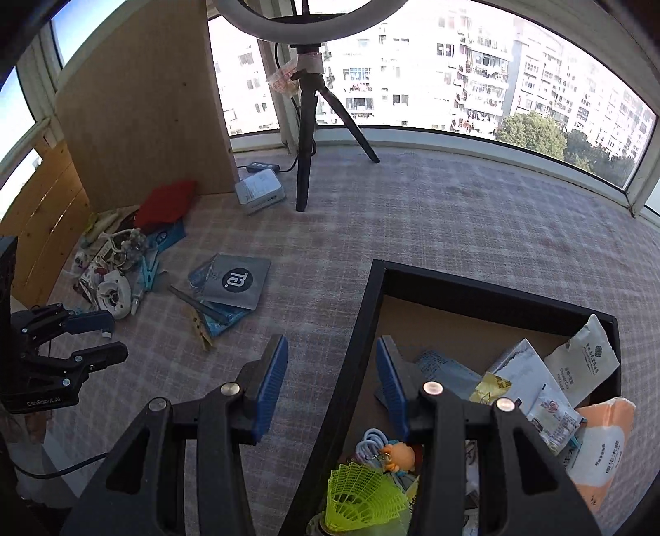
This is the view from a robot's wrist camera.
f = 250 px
1. between the spot at x=185, y=307 and the spot at x=465, y=379 which is further from camera
The spot at x=185, y=307.
2. between the spot at x=470, y=99 and the spot at x=515, y=320 which is further from camera
The spot at x=470, y=99.
3. between the spot at x=293, y=467 and the spot at x=456, y=208 which is further from camera
The spot at x=456, y=208.
4. What distance separates the spot at x=489, y=351 from the camera (cm)?
21.1 cm.
5. Please give distance of the spot at x=489, y=351 from the spot at x=465, y=379. (in cm)
6.2 cm.
